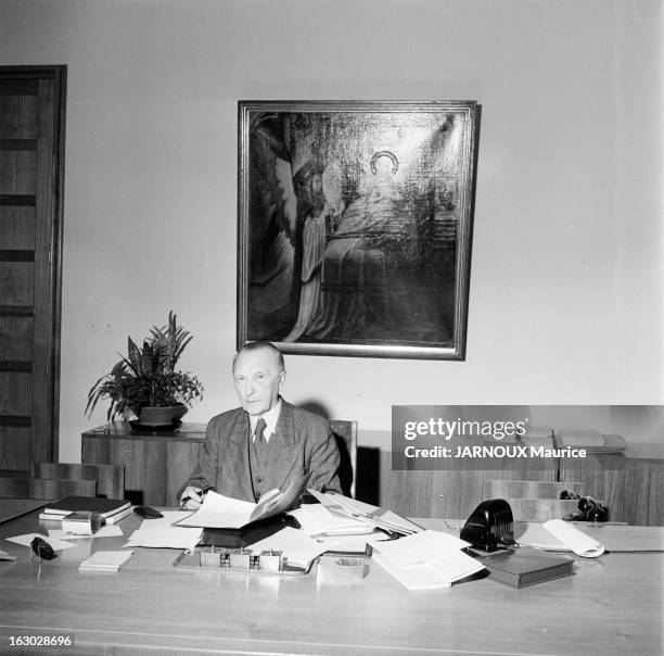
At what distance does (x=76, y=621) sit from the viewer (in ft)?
5.65

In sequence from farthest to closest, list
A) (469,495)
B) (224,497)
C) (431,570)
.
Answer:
(469,495) → (224,497) → (431,570)

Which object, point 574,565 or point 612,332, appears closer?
point 574,565

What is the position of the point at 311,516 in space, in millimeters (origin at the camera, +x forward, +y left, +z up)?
(2404, 62, -583)

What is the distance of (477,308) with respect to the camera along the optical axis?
4.19 meters

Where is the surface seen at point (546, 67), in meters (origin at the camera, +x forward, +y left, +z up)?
(4.09, -1.13, 1.37)

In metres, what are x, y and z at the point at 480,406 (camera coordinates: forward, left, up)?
(4.21, -0.80, -0.43)

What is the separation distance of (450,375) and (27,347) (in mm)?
2443

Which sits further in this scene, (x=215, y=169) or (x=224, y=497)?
(x=215, y=169)

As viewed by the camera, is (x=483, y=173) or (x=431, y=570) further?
(x=483, y=173)

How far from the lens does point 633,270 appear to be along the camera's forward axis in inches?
161

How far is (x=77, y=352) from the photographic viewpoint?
14.6 ft

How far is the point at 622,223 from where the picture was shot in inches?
161

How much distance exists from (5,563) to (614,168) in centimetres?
342

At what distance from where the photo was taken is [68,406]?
450cm

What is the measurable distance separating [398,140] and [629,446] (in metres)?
2.01

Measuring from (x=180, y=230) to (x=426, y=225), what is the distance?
1.37 meters

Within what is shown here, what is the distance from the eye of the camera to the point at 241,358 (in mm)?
2908

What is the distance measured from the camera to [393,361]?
4.25 m

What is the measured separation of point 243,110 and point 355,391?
1653 mm

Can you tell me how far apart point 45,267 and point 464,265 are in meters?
2.38

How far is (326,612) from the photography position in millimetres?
1793

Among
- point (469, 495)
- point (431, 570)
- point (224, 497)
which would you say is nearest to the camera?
point (431, 570)
